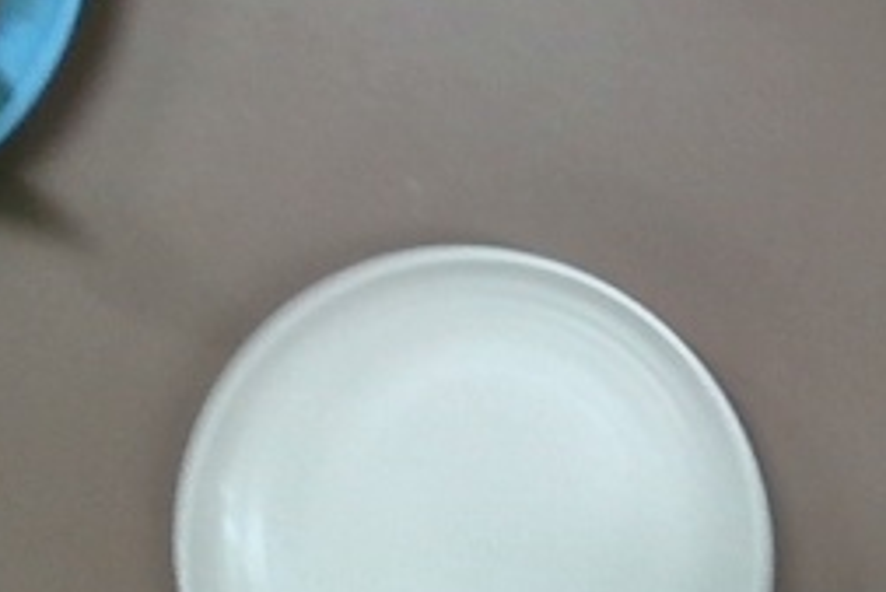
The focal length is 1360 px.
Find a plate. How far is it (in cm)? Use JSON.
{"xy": [471, 544], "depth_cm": 46.6}
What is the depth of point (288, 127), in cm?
48.7
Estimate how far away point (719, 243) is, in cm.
46.8
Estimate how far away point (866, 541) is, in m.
0.46
